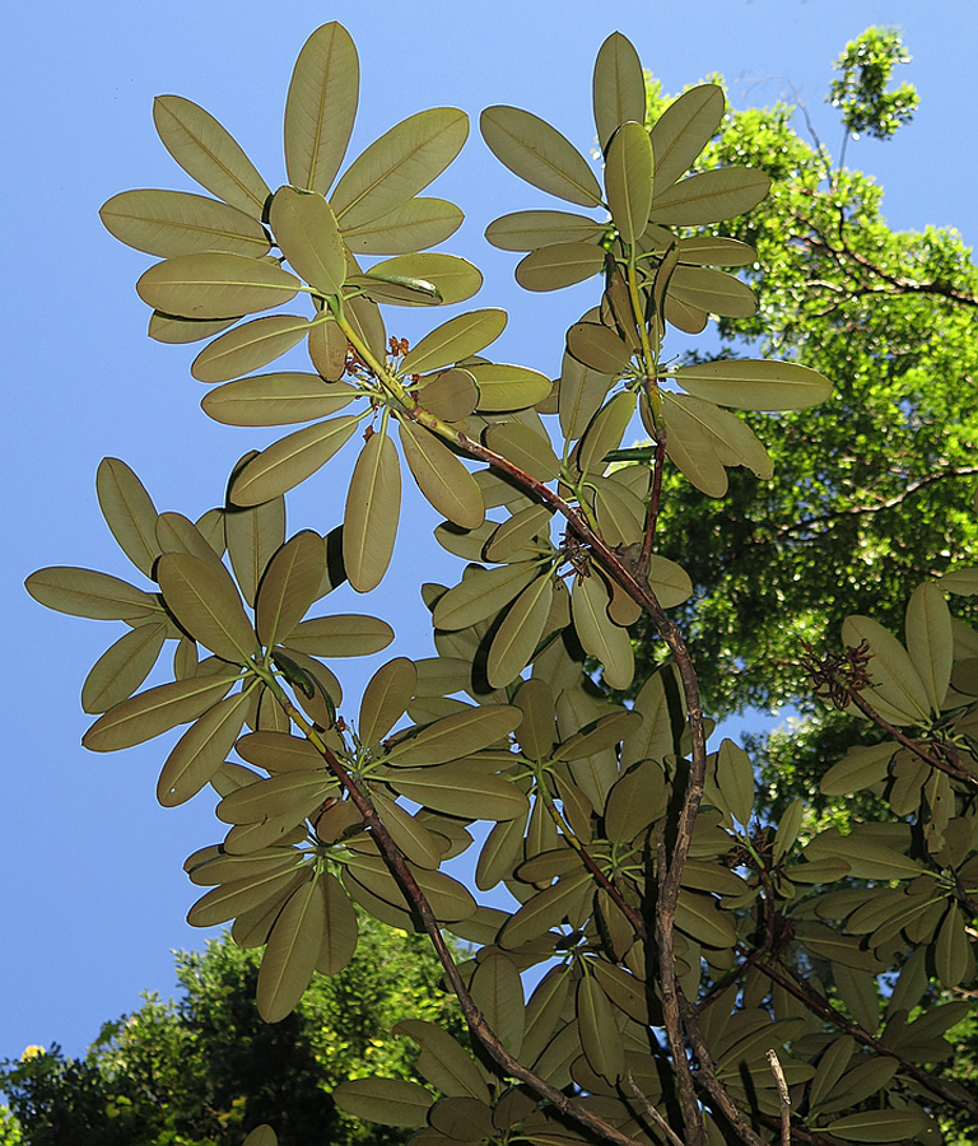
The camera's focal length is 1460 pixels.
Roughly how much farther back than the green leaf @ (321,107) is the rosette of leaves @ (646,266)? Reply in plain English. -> 0.17 m, approximately.
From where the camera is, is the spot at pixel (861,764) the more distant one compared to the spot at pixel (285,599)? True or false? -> true
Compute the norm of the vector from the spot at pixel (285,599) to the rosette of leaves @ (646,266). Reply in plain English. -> My estimate is 0.41 m.
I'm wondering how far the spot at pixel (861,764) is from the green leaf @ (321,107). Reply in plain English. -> About 0.74 m, straight-line.
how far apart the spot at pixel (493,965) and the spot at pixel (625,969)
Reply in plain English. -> Around 0.13 m.
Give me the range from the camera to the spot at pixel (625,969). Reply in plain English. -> The depth is 1.31 m.
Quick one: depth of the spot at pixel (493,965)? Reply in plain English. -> 1.26 m, roughly.
